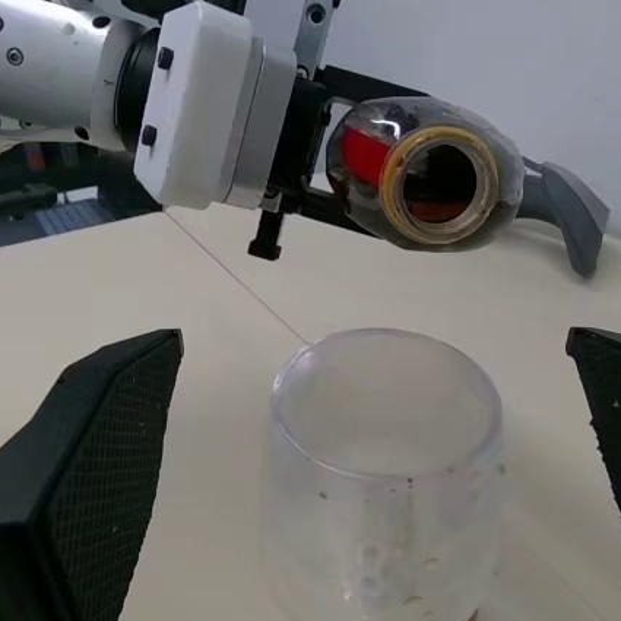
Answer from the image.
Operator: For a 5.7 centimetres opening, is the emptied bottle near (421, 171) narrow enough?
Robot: yes
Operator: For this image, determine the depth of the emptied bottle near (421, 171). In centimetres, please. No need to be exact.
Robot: 15 centimetres
